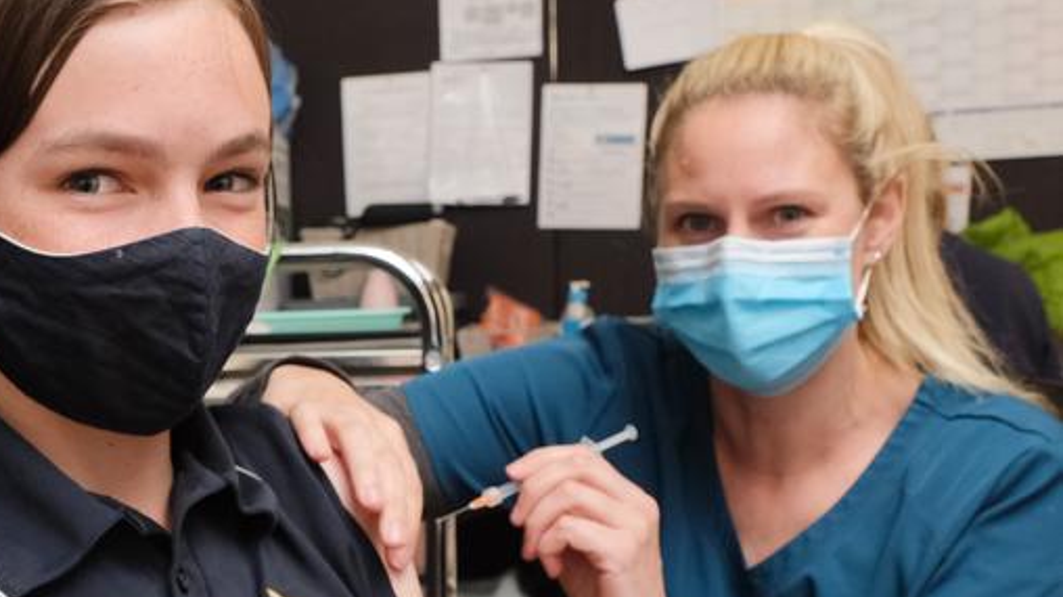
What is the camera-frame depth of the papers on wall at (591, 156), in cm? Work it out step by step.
Edges: (591, 82), (591, 230)
Actual span parallel to the image plane ≈ 39.1 cm
Span in the image = 230 − 82 = 148 px
Focal length ≈ 1070 px
Depth = focal length × actual span ÷ span in the image = 1070 × 39.1 ÷ 148 = 282.7 cm
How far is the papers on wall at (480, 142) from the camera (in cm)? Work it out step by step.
Edges: (481, 62), (480, 205)
Actual span parallel to the image plane ≈ 38.3 cm
Span in the image = √((481 − 480)² + (205 − 62)²) = 143 px
Depth = focal length × actual span ÷ span in the image = 1070 × 38.3 ÷ 143 = 286.6 cm
